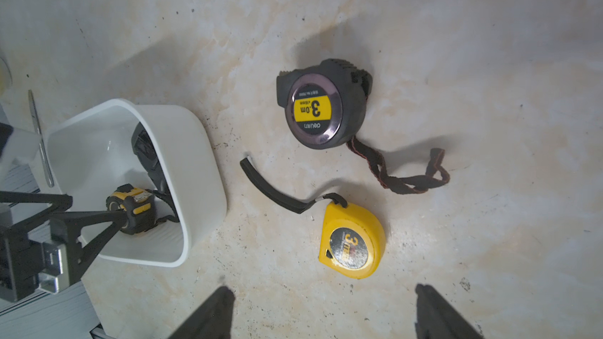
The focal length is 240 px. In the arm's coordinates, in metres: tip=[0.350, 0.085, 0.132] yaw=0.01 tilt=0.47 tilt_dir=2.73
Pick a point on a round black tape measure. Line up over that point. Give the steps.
Round black tape measure: at (322, 93)
Going straight down, the gripper lands at: (385, 188)
Error right in the image ≈ -0.042 m
Error up in the image ≈ 0.066 m
Image right, in the arm's axes = (cos(yaw), sin(yaw)) = (cos(0.01), sin(0.01)) = (1.000, 0.010)
Image up, in the arm's axes = (-sin(yaw), cos(yaw)) = (-0.010, 1.000)
Move = error right · image right + error up · image up = -0.042 · (1.000, 0.010) + 0.066 · (-0.010, 1.000) = (-0.043, 0.066) m
Target = tip + move = (0.350, 0.085) + (-0.043, 0.066) = (0.307, 0.151) m
Distance to move = √((-0.043)² + 0.066²) = 0.079 m
Lined up before the move (within 0.02 m)? 0.079 ≥ 0.02, so no
